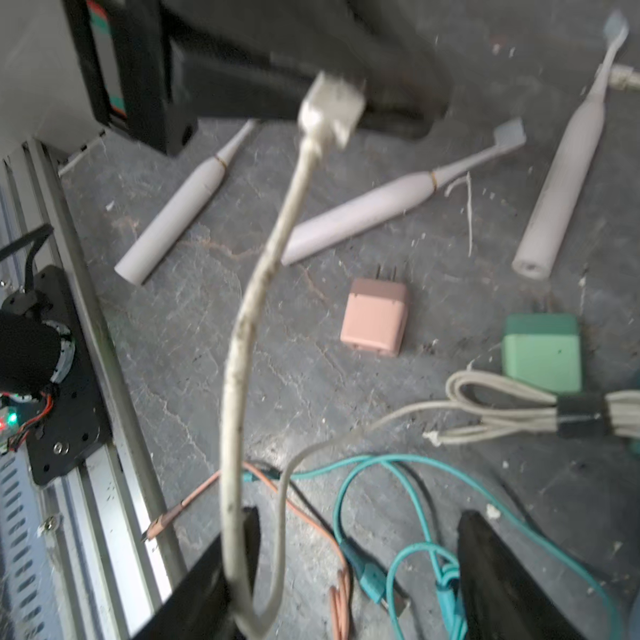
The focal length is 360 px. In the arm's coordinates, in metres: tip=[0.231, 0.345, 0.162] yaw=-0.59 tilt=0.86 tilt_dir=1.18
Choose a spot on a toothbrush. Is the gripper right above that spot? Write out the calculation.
Toothbrush: pixel (567, 174)
Spot straight below the gripper: (414, 496)
Error right in the image ≈ 0.117 m
Error up in the image ≈ 0.194 m
Image right, in the arm's axes = (cos(yaw), sin(yaw)) = (cos(-0.59), sin(-0.59)) = (0.831, -0.556)
Image up, in the arm's axes = (-sin(yaw), cos(yaw)) = (0.556, 0.831)
Move = error right · image right + error up · image up = 0.117 · (0.831, -0.556) + 0.194 · (0.556, 0.831) = (0.205, 0.096) m
New position = tip + move = (0.231, 0.345) + (0.205, 0.096) = (0.436, 0.441) m
Length of the move = √(0.205² + 0.096²) = 0.226 m
Lined up (within 0.02 m)? 0.226 ≥ 0.02, so no
